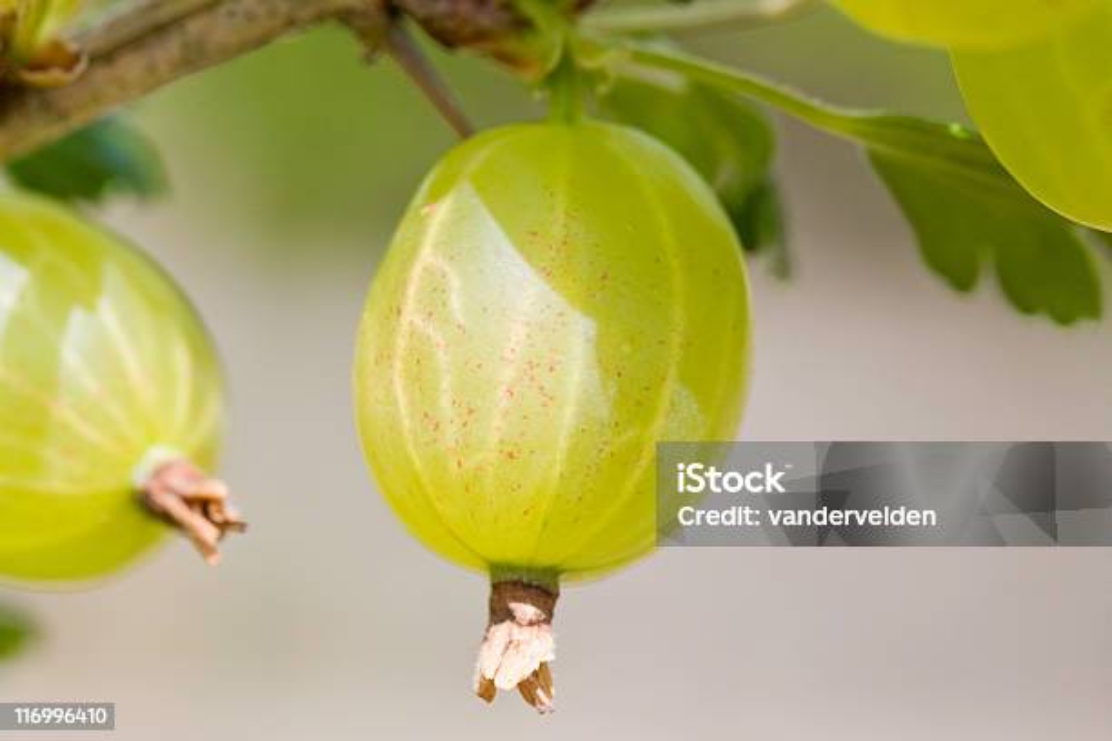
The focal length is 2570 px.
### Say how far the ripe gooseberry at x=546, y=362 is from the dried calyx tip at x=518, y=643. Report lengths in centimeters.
~1.2 centimeters.

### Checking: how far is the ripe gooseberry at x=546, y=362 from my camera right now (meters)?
~0.103 meters.

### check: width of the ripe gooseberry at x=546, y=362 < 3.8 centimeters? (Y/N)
Y.

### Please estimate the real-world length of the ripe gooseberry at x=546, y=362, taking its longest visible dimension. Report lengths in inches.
~0.9 inches.

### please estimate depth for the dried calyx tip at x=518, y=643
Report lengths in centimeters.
~10.6 centimeters.

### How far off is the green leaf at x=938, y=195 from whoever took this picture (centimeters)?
~12.8 centimeters.

